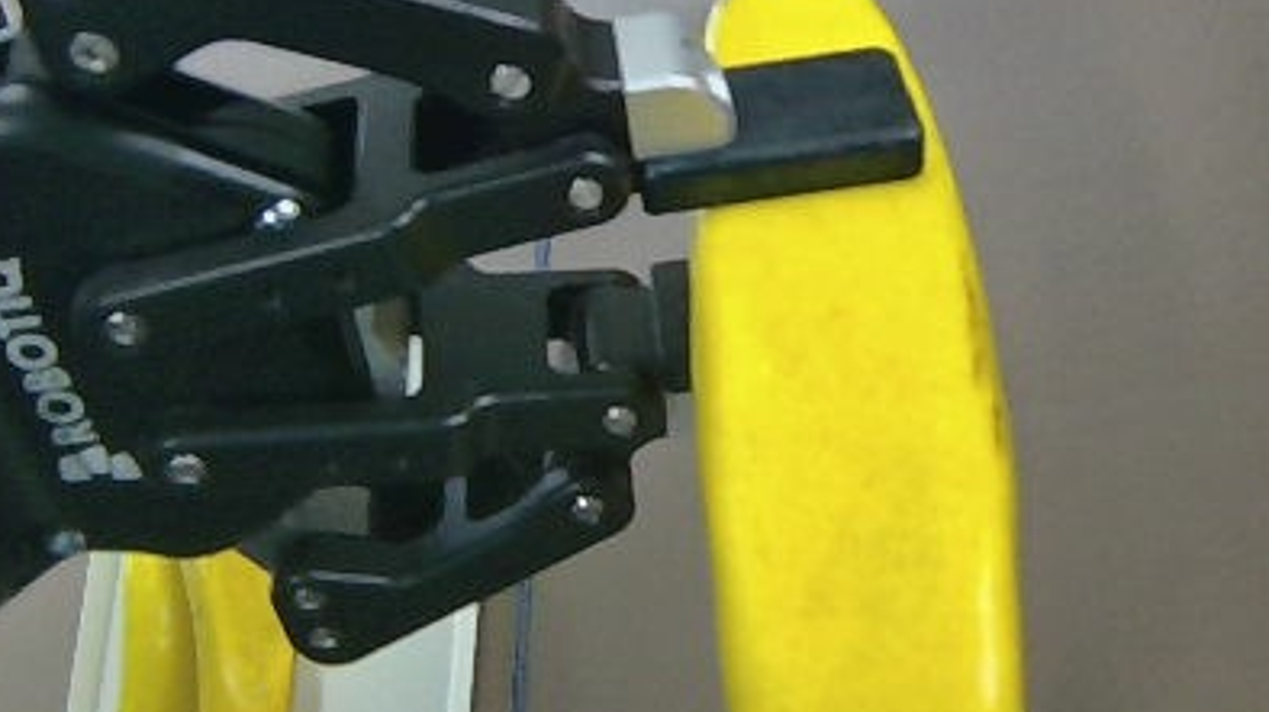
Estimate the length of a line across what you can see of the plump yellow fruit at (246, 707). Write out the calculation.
Real span ≈ 3.8 cm
Opposite edges: (199, 705), (289, 710)
Apparent span = sqrt((289 - 199)^2 + (710 - 705)^2) = 90 px
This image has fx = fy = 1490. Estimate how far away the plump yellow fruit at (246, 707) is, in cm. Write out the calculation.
Depth = focal length * real span / apparent span = 1490 * 3.8 / 90 = 62.9 cm
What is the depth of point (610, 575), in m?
0.535
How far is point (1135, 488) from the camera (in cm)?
39.2
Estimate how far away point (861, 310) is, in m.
0.221
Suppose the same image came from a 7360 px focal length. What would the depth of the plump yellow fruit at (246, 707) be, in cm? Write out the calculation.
Depth = focal length * real span / apparent span = 7360 * 3.8 / 90 = 310.8 cm
